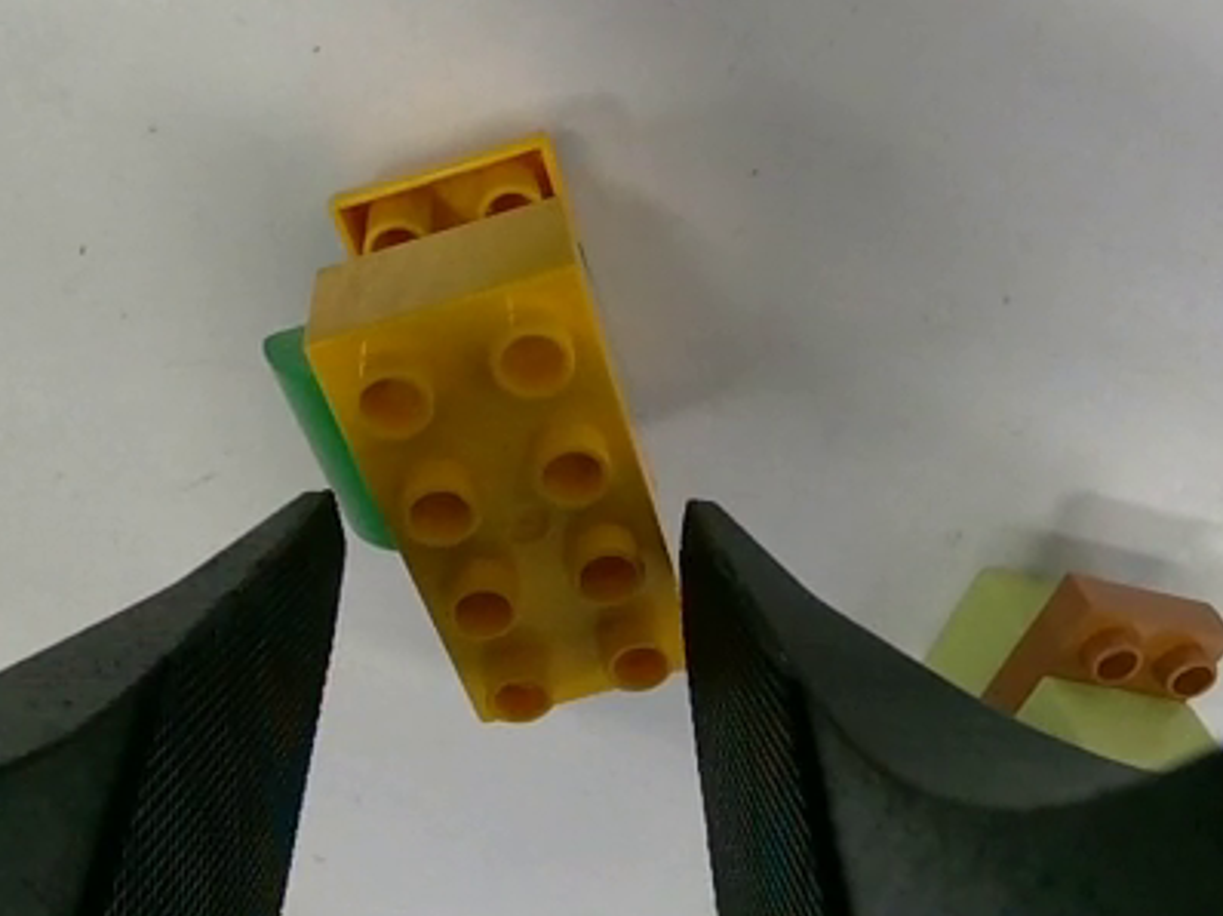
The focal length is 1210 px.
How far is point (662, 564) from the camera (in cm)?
14.2
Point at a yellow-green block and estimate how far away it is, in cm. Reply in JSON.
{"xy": [1126, 726], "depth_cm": 20.3}
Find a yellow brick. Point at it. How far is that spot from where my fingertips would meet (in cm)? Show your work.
Where the fingertips would meet: at (504, 516), depth ≈ 14.9 cm
Yellow brick: at (456, 351), depth ≈ 12.7 cm
Forward = object depth - fingertip depth = 12.7 - 14.9 = -2.2 cm
Right of the fingertips ≈ -0.4 cm
Down from the fingertips ≈ -2.0 cm
Total distance = √(forward² + right² + down²) = √((-2.2)² + (-0.4)² + (-2.0)²) = 3.0 cm
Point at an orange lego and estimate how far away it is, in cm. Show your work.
Pixel: (1104, 634)
Opposite edges: (1103, 583), (1110, 687)
Size in pixels = √((1110 - 1103)² + (687 - 583)²) = 104 px
Actual size ≈ 1.8 cm
Depth = focal length · actual size / size in pixels = 1210 · 1.8 / 104 = 20.9 cm
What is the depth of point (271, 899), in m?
0.12
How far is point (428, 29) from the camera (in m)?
0.17
